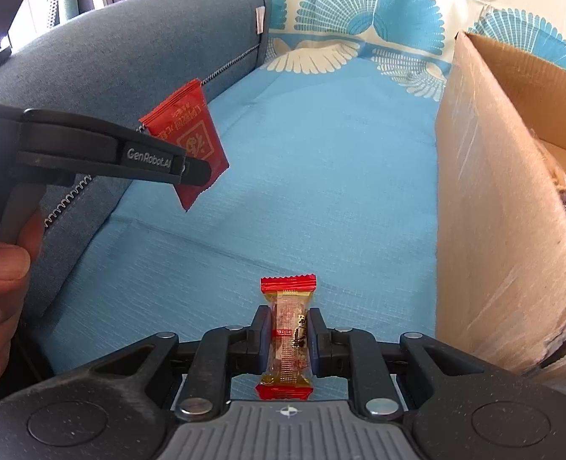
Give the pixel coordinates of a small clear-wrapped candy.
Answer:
(289, 338)

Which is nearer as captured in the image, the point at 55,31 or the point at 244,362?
the point at 244,362

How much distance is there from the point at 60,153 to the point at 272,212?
0.18 m

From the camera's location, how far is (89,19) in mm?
236

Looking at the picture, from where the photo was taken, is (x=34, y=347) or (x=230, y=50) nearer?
(x=34, y=347)

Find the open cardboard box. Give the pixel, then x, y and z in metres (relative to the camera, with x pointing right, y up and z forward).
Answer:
(500,220), at (0.099, 0.005, 0.120)

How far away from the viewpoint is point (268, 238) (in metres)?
0.24

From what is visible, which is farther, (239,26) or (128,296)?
(239,26)

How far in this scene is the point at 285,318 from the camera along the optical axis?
0.13 meters

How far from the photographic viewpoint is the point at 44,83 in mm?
179

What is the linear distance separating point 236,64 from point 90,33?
268mm

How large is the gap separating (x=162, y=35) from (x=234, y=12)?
17.6cm

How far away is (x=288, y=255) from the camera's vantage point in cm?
22.7

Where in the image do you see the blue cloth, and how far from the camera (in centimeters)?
(314, 177), 28.5 centimeters

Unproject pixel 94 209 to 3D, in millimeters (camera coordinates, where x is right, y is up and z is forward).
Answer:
(-168, 19, 247)

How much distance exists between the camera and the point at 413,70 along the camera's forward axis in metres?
0.47

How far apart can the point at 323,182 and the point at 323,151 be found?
0.161 feet

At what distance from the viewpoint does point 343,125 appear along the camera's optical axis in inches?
13.54

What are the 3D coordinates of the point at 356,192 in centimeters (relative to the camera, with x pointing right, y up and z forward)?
(6.5, 3.3, 27.1)

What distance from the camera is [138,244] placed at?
0.24 metres
